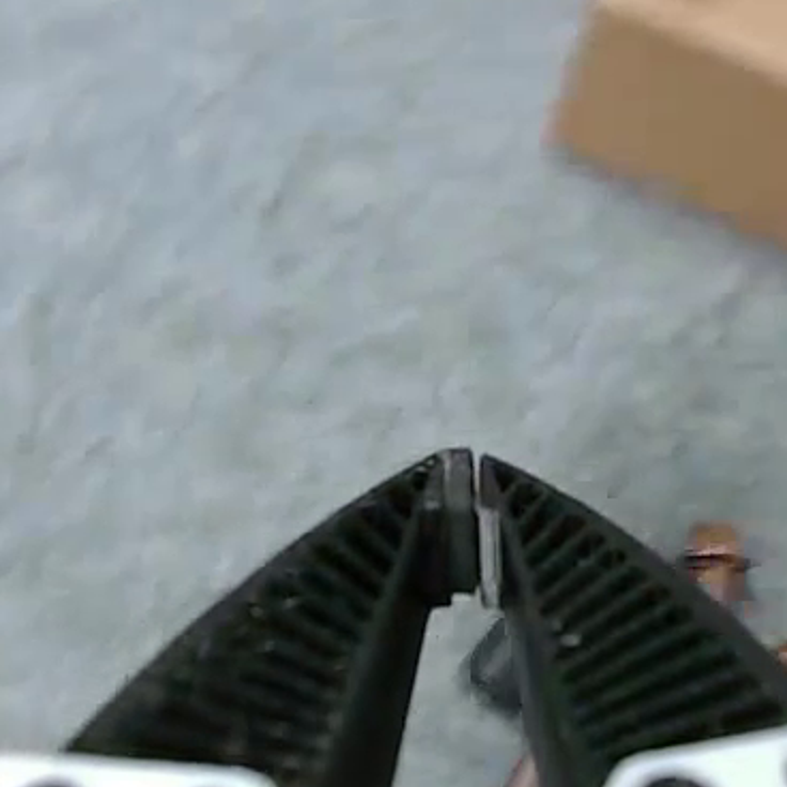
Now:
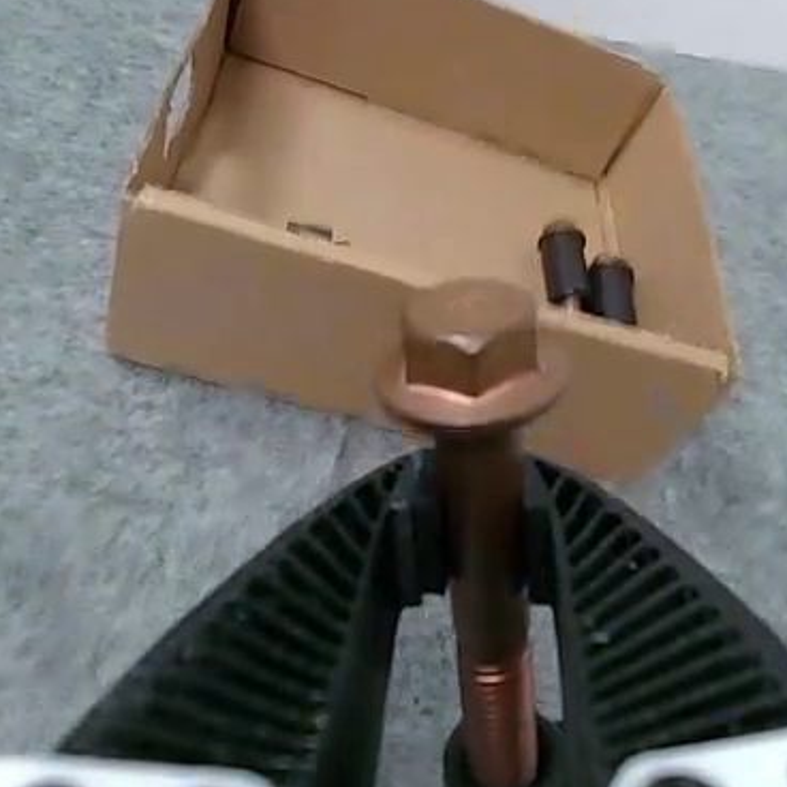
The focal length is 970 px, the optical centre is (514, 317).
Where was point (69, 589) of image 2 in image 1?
[510, 337]
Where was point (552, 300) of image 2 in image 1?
out of view
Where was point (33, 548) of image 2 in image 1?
[484, 299]
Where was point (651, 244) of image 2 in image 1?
out of view
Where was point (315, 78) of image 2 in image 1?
out of view
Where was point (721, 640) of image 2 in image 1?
on the gripper
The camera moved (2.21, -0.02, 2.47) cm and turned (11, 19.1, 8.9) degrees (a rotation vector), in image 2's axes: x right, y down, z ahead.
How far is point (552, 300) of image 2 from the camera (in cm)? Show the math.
Match in image 1: out of view, so can't triangulate
Depth by eye ≈ 37.6 cm
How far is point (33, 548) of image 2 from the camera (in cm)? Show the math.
Match in image 1: (484, 299)
Lens distortion: small
Corrected for the turn = (484, 299) rotated by (-11, -19.1, -8.9) degrees = (154, 526)
Disparity in x = 154 − 33 = 121 px
Pixels from centre = 154 − 514 = -360 px
Depth = (focal length × move right − pixels from centre × move ahead) / disparity = (970 × 2.21 − (-360) × 2.47) / 121 = (2143.7 − (-889.2)) / 121 = 3032.9 / 121 = 25.1 cm
